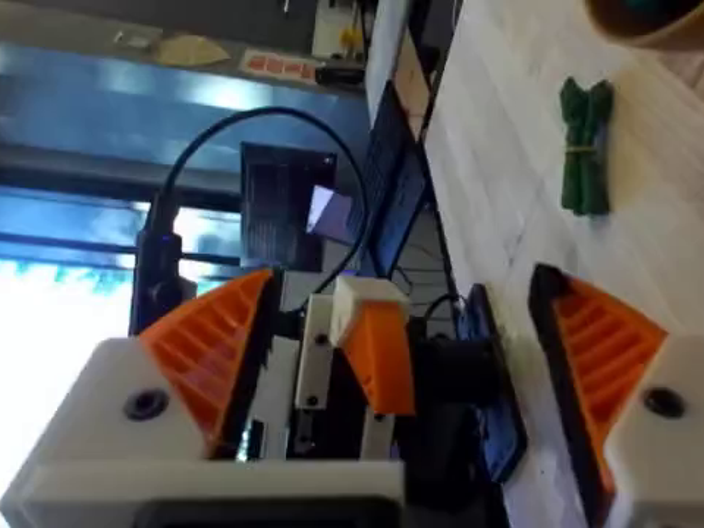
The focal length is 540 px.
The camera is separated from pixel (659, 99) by 32 cm.
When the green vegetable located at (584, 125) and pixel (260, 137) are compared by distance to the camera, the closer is the green vegetable located at (584, 125).
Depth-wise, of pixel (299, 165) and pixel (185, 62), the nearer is pixel (299, 165).
